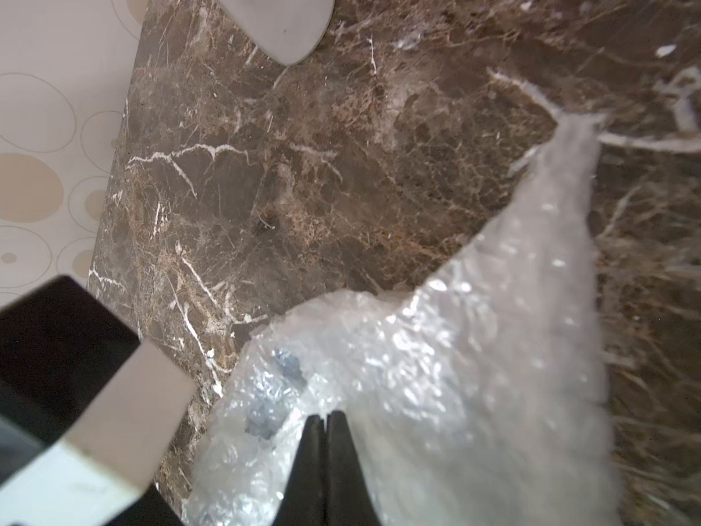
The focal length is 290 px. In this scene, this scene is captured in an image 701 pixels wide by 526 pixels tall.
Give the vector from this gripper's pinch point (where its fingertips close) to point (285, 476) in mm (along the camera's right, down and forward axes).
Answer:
(-18, 28, 19)

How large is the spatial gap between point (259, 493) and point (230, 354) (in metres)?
0.134

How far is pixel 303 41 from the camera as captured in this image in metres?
0.199

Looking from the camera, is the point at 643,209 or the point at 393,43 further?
the point at 393,43

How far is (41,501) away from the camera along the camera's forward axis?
0.178 feet

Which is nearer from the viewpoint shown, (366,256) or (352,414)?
(352,414)

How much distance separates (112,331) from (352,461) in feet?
0.219

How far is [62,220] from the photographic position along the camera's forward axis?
1.578 feet

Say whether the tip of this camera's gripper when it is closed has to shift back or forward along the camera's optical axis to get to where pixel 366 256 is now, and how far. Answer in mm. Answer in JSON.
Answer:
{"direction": "forward", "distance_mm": 76}

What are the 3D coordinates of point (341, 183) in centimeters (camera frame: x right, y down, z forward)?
(-0.6, -4.7, 18.5)

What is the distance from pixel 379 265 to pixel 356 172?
2.19 inches

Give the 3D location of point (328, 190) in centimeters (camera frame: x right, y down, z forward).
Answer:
(-1.5, -4.4, 19.1)

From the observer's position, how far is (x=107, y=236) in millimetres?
437

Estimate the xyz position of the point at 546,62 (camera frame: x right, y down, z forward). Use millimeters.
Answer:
(82, -79, 131)

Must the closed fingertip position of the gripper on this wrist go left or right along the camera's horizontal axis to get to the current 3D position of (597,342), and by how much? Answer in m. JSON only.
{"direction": "right", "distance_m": 0.096}

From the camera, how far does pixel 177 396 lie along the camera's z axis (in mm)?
76

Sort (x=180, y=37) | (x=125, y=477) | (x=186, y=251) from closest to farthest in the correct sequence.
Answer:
(x=125, y=477) → (x=186, y=251) → (x=180, y=37)

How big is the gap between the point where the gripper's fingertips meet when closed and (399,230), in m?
0.099

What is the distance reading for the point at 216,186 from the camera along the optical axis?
26.7 cm

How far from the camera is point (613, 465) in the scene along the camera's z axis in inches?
4.33

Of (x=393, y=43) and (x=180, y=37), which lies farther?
(x=180, y=37)

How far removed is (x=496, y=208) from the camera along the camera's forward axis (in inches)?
5.39

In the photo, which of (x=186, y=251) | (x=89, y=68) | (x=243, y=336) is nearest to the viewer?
(x=243, y=336)

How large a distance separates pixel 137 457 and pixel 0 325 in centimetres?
3.6

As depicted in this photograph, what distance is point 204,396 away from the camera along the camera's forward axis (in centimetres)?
24.8

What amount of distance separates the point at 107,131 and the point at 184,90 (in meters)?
0.297

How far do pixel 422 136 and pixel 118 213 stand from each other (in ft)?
1.530
